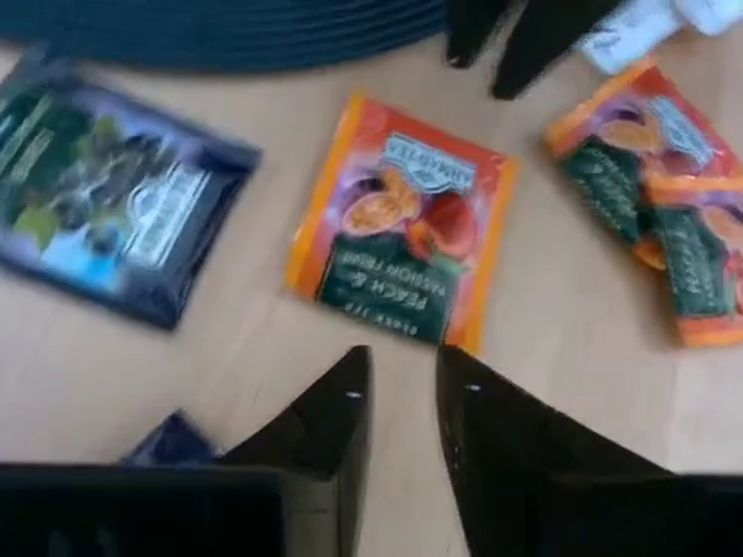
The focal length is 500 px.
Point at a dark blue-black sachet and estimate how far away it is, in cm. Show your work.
Pixel: (82, 183)
Opposite edges: (34, 279), (123, 95)
Size in the image = √((123 − 34)² + (279 − 95)²) = 204 px
Physical size ≈ 6.2 cm
Depth = focal length × physical size / size in the image = 500 × 6.2 / 204 = 15.2 cm
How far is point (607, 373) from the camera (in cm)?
17.2
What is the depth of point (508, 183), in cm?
17.8
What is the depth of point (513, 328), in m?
0.168
